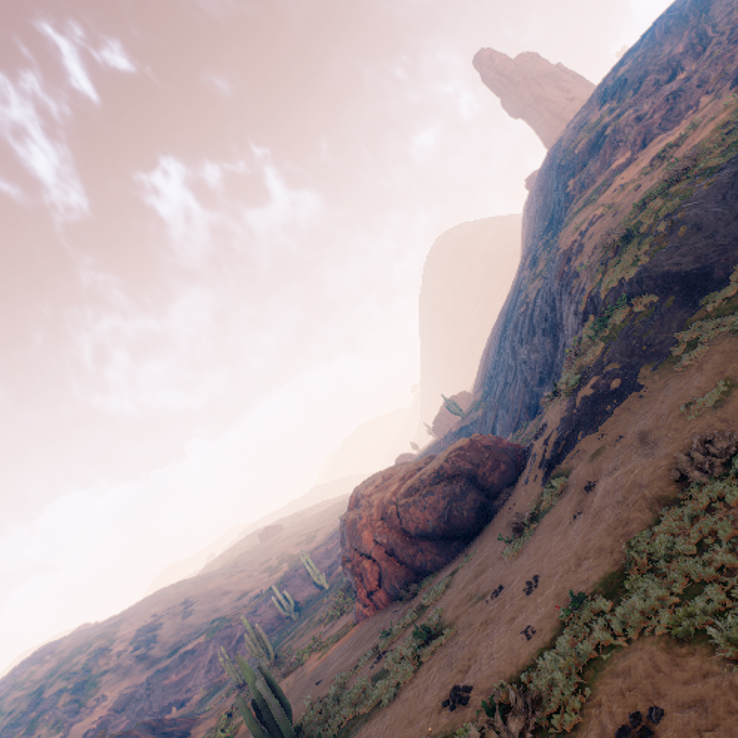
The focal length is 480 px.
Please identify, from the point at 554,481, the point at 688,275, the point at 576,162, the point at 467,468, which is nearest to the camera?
the point at 554,481

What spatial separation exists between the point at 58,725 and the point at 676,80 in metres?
89.7

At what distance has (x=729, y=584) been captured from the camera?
6.77 metres

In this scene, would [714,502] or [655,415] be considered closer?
[714,502]

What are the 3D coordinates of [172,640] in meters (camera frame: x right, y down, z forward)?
(-24.52, 33.55, 61.97)

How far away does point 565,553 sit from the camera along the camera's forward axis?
1190 cm

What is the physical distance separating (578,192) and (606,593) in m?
47.3

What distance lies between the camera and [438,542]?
69.1 ft

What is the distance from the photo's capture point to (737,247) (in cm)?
1618

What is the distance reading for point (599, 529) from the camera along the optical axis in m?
11.5

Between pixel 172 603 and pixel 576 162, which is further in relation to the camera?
pixel 172 603

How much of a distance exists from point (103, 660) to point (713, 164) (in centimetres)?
7968

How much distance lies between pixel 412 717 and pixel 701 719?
673cm

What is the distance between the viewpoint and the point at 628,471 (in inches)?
482

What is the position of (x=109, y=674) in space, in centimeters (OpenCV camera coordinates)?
(-3113, 3623, 5957)

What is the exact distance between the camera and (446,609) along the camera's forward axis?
15.2 m

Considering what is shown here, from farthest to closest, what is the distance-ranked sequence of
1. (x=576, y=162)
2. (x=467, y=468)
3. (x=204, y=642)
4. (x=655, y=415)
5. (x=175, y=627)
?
(x=175, y=627), (x=204, y=642), (x=576, y=162), (x=467, y=468), (x=655, y=415)

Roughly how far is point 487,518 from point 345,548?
8328mm

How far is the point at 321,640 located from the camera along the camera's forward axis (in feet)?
90.8

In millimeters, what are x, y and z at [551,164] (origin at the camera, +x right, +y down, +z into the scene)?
(24358, -27514, 61790)

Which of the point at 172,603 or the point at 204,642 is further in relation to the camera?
the point at 172,603

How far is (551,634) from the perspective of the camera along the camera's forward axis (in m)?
9.25

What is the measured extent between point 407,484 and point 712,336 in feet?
43.1
